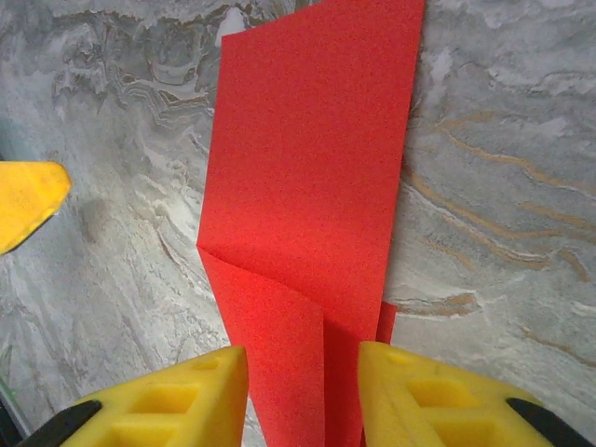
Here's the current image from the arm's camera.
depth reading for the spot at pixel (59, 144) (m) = 0.290
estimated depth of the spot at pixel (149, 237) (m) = 0.201
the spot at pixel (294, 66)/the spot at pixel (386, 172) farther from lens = spot at pixel (294, 66)
